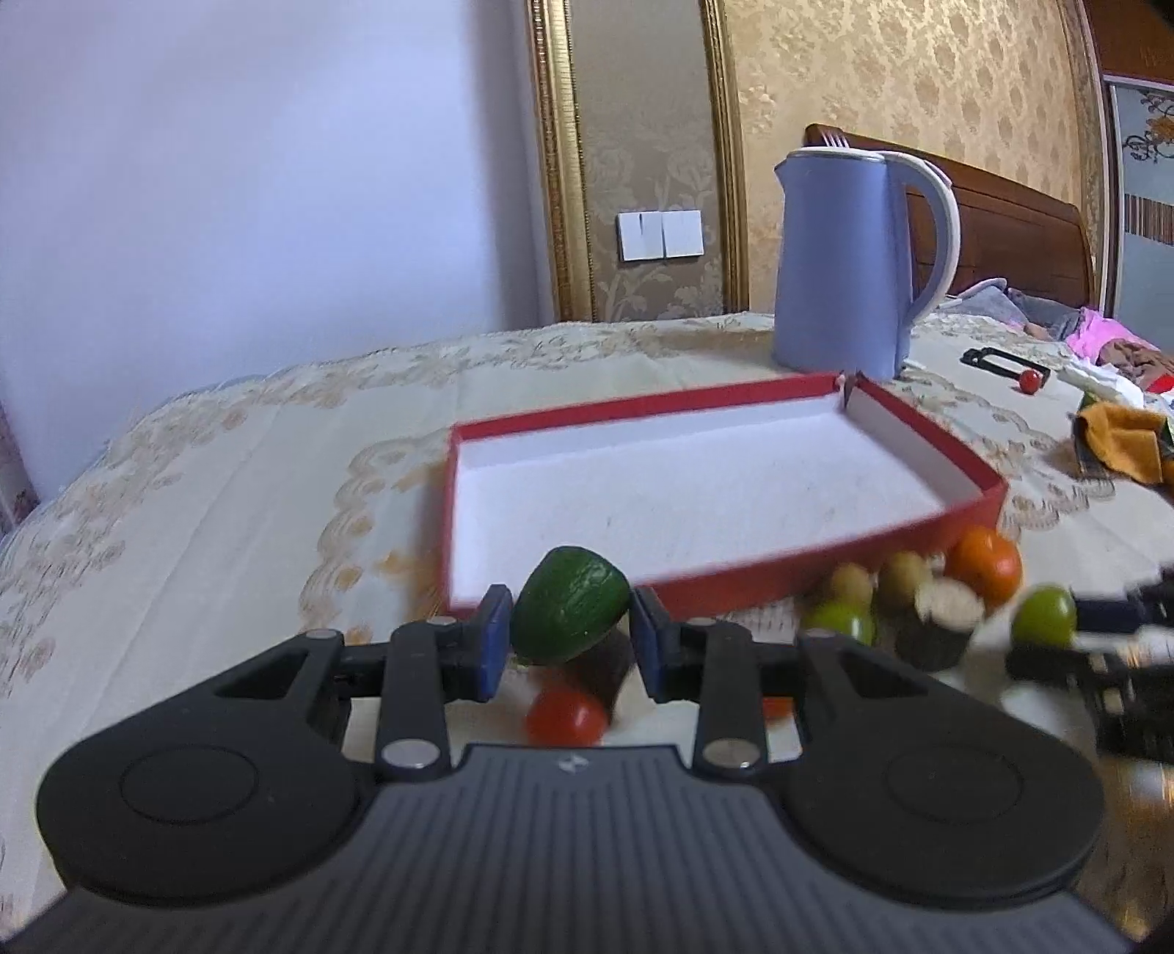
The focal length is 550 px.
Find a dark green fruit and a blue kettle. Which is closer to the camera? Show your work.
Dark green fruit: pixel (572, 597), depth ≈ 14.5 cm
Blue kettle: pixel (845, 306), depth ≈ 47.1 cm
Compare the depths: 14.5 < 47.1
Closer: dark green fruit
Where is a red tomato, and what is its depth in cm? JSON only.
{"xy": [564, 717], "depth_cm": 17.9}
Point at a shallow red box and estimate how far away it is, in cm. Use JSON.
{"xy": [727, 498], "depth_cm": 32.7}
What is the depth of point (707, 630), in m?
0.101
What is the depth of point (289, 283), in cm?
86.5
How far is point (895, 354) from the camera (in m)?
0.487
